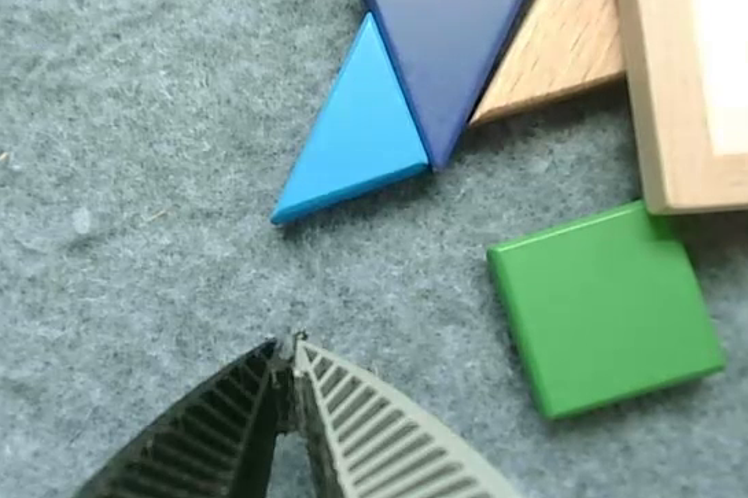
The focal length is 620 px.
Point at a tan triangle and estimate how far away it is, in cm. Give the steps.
Position in the image: (568, 41)
Edge pixels: (523, 24), (622, 76)
Apparent size = sqrt((622 - 523)^2 + (76 - 24)^2) = 112 px
True size: about 2.2 cm
Distance = focal length * true size / apparent size = 620 * 2.2 / 112 = 12.2 cm
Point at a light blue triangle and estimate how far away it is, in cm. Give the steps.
Position in the image: (363, 132)
Edge pixels: (318, 117), (425, 167)
Apparent size = sqrt((425 - 318)^2 + (167 - 117)^2) = 118 px
True size: about 2.4 cm
Distance = focal length * true size / apparent size = 620 * 2.4 / 118 = 12.6 cm
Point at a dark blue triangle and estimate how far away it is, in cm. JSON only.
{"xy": [460, 14], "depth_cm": 12.4}
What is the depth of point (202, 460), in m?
0.093
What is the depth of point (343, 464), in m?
0.090
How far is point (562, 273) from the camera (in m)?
0.119
